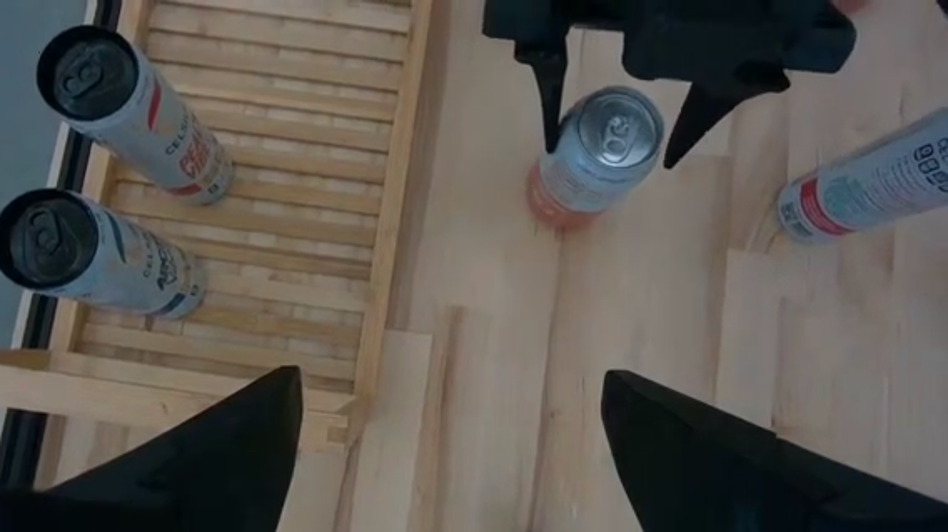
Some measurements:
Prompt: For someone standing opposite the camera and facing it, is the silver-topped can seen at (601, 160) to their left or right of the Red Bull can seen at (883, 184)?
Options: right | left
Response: right

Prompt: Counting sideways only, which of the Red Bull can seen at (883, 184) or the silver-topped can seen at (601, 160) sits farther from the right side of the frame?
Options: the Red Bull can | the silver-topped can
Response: the silver-topped can

